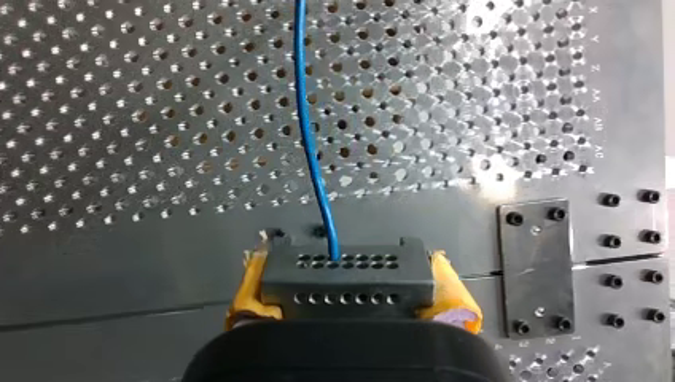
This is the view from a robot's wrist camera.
need distance the spot at pixel (x=570, y=85) to the spot at pixel (x=140, y=339)
Give it in cm.
36.0
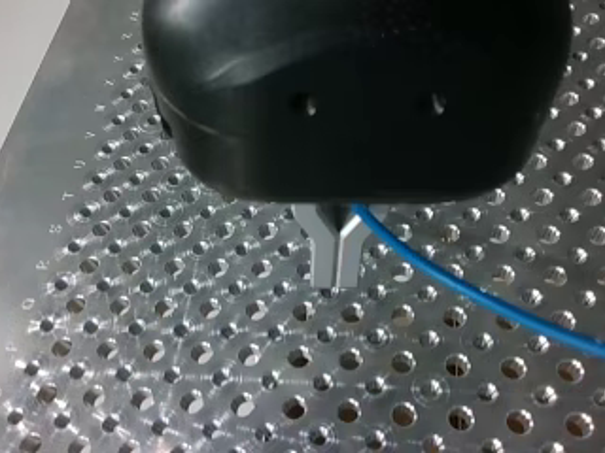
need distance the spot at pixel (x=116, y=333) to the spot at pixel (x=602, y=219)
Give it in cm.
21.0
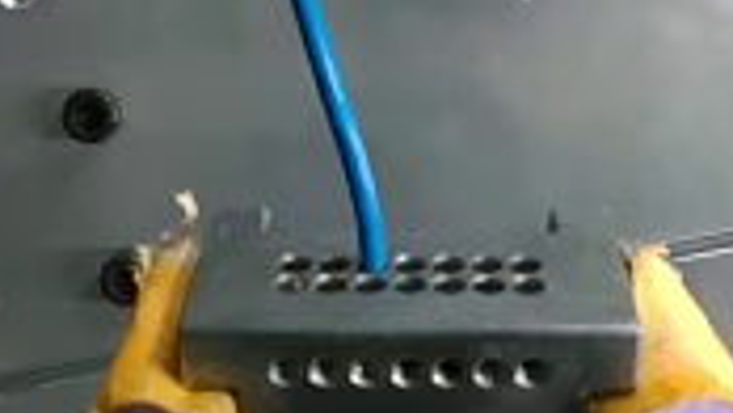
need distance the spot at pixel (x=275, y=132) to the spot at pixel (x=566, y=372)
Give it in cm.
12.4
